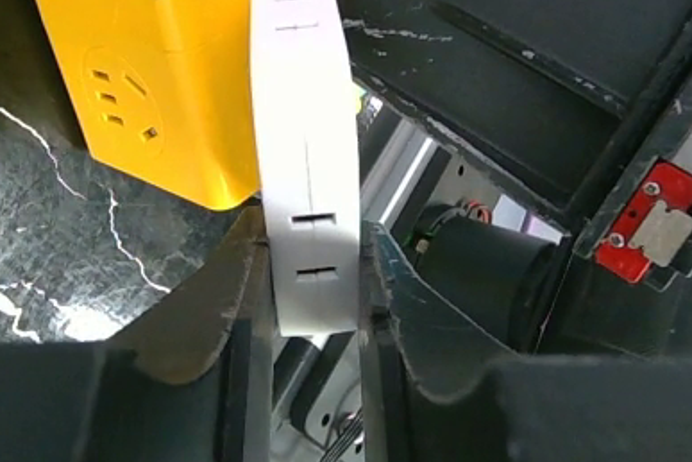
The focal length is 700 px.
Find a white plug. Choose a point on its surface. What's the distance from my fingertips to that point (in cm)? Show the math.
Where the fingertips would meet: pixel (320, 231), depth ≈ 14.9 cm
White plug: pixel (301, 99), depth ≈ 11.7 cm
Ahead = object depth - fingertip depth = 11.7 - 14.9 = -3.2 cm
Right of the fingertips ≈ -0.3 cm
Down from the fingertips ≈ -2.6 cm
Distance = √(ahead² + right² + down²) = √((-3.2)² + (-0.3)² + (-2.6)²) = 4.1 cm
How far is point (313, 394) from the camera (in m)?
0.302
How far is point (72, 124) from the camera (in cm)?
19.8
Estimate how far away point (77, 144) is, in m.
0.200
